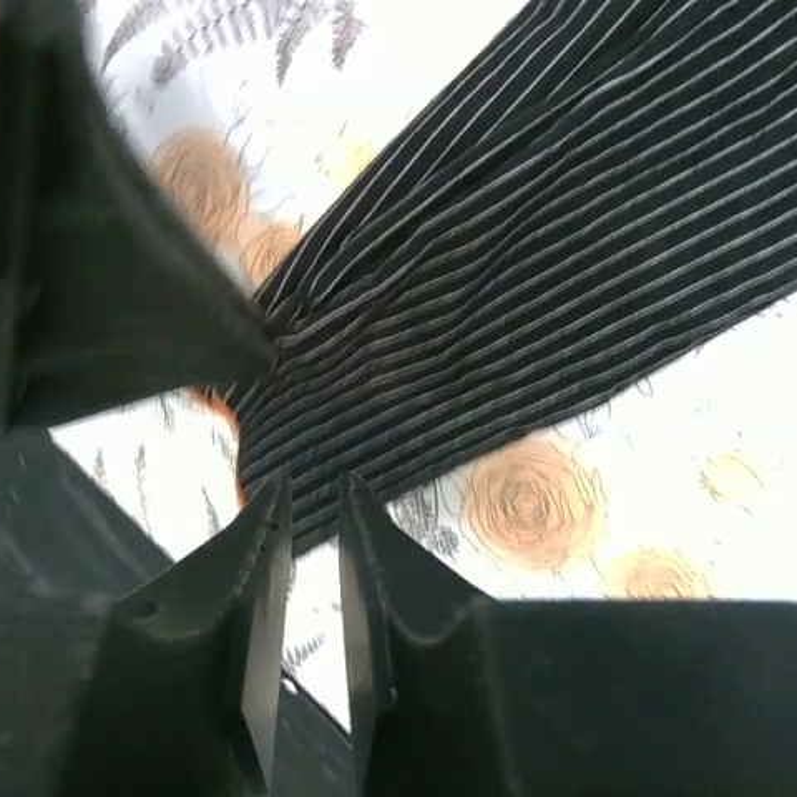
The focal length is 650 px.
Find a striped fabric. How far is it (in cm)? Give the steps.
Position in the image: (626, 178)
Endpoints: (452, 83), (628, 384)
Size in the image = sqrt((628 - 452)^2 + (384 - 83)^2) = 349 px
Physical size: about 9.5 cm
Depth = focal length * physical size / size in the image = 650 * 9.5 / 349 = 17.7 cm
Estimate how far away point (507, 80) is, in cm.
17.1
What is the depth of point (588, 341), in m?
0.176
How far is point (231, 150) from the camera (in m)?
0.209
